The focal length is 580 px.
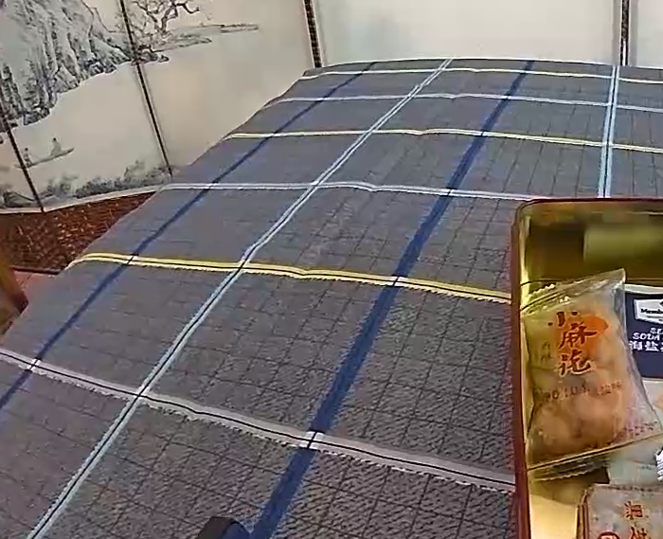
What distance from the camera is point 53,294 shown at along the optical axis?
0.398 meters

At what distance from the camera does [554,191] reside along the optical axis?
36.7 centimetres

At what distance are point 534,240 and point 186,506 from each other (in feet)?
0.642

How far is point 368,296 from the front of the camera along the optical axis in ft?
0.995

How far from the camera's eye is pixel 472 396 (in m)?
0.232

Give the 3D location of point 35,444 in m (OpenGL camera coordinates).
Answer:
(-0.159, -0.082, -0.268)

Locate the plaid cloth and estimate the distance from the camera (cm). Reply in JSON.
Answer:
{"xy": [282, 308], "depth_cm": 31.3}

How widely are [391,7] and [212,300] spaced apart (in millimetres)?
690

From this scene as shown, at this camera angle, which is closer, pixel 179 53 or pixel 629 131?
pixel 629 131

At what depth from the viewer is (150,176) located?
137.2 centimetres

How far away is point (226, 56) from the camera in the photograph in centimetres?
106.6

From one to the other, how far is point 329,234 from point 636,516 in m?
0.261

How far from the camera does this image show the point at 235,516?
206 millimetres

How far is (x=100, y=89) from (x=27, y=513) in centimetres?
123.9

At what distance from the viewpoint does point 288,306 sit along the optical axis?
31.3 centimetres

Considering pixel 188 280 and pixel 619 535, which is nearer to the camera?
pixel 619 535

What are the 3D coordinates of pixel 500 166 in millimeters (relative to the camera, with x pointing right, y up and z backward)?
(121, 78, -413)
